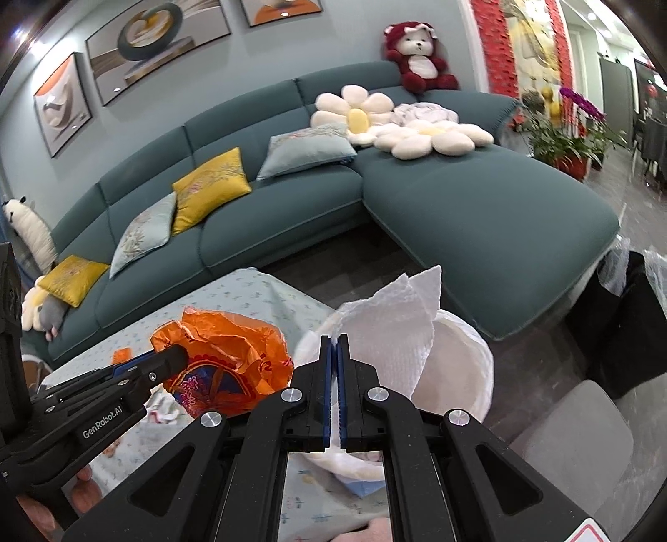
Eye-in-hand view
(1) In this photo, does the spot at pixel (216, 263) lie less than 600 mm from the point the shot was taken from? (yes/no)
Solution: No
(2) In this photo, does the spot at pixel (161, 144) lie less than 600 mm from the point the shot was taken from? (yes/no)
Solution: No
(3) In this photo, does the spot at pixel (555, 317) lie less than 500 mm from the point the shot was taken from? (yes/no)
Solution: No
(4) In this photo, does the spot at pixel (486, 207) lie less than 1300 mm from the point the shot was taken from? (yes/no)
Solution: Yes
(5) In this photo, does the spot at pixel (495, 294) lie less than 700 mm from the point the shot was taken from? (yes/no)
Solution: Yes
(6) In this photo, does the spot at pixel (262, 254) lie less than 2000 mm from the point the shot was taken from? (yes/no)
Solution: Yes
